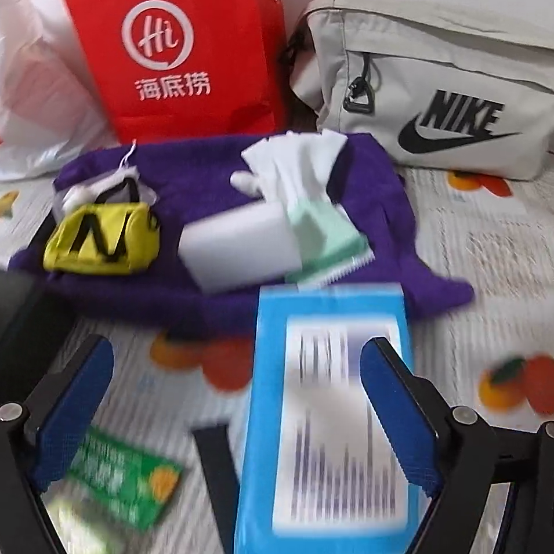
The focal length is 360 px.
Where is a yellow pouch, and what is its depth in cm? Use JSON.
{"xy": [104, 238], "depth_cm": 32.0}
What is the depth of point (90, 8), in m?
0.317
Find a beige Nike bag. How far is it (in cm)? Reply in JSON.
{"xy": [459, 89], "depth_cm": 27.8}
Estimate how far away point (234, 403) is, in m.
0.227
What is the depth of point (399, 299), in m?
0.193
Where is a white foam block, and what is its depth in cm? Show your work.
Position in the image: (246, 245)
Endpoints: (186, 266), (292, 231)
Apparent size = √((292 − 186)² + (266 − 231)²) = 112 px
Real size ≈ 8.1 cm
Distance from the camera = focal length × real size / apparent size = 360 × 8.1 / 112 = 26.0 cm
